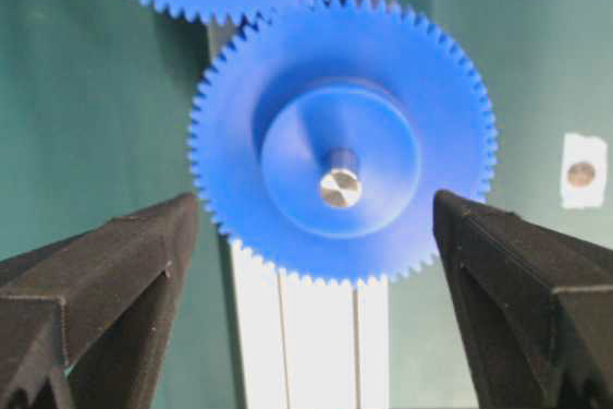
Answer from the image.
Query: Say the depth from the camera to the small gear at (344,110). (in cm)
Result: 21.3 cm
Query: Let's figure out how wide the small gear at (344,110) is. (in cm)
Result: 10.1 cm
